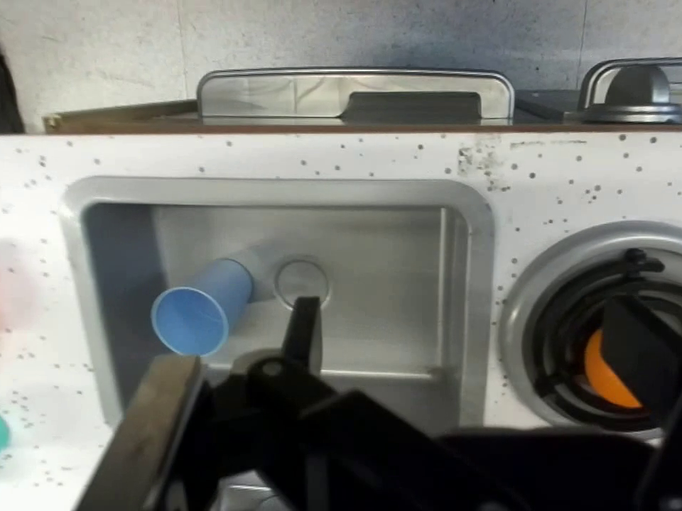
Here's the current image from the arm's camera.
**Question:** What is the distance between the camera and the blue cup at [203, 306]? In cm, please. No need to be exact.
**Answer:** Around 35 centimetres.

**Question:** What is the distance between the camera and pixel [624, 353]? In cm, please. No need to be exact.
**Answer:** Around 14 centimetres.

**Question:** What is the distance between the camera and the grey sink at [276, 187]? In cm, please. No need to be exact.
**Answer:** Around 28 centimetres.

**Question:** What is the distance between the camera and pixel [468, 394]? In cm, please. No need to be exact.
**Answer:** Around 31 centimetres.

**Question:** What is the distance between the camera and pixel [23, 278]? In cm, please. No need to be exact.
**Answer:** Around 34 centimetres.

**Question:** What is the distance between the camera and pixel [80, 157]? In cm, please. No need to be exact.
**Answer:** Around 31 centimetres.

